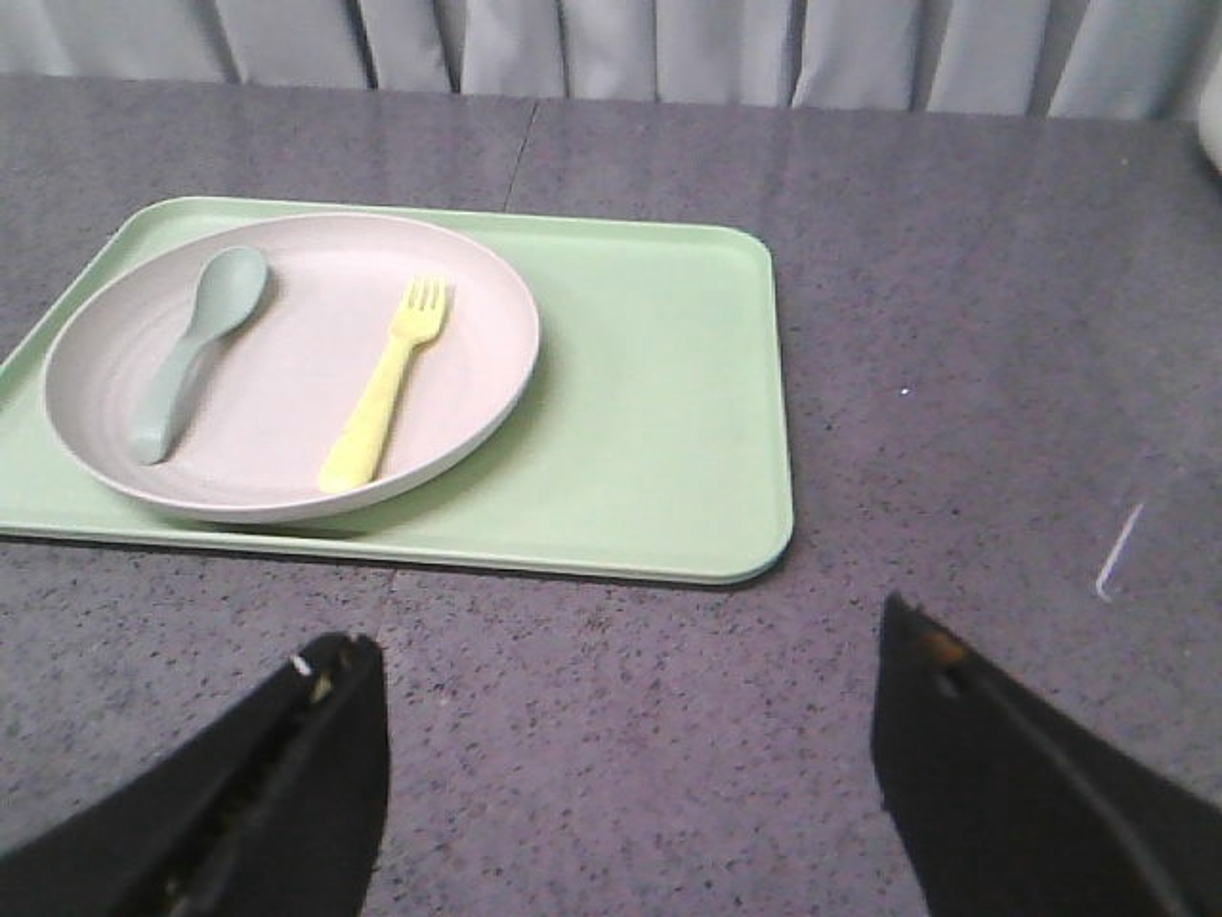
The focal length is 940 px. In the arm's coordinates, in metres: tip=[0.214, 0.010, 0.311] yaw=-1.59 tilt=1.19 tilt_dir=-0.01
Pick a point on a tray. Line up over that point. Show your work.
Tray: pixel (650, 402)
Going straight down, the gripper lands: below the image
Error right in the image ≈ 0.013 m
Error up in the image ≈ 0.286 m
Image right, in the arm's axes = (cos(yaw), sin(yaw)) = (cos(-1.59), sin(-1.59)) = (-0.019, -1.000)
Image up, in the arm's axes = (-sin(yaw), cos(yaw)) = (1.000, -0.019)
Move = error right · image right + error up · image up = 0.013 · (-0.019, -1.000) + 0.286 · (1.000, -0.019) = (0.286, -0.018) m
New position = tip + move = (0.214, 0.010) + (0.286, -0.018) = (0.500, -0.008) m
Distance to move = √(0.286² + (-0.018)²) = 0.287 m
Lined up before the move (within 0.02 m)? 0.287 ≥ 0.02, so no
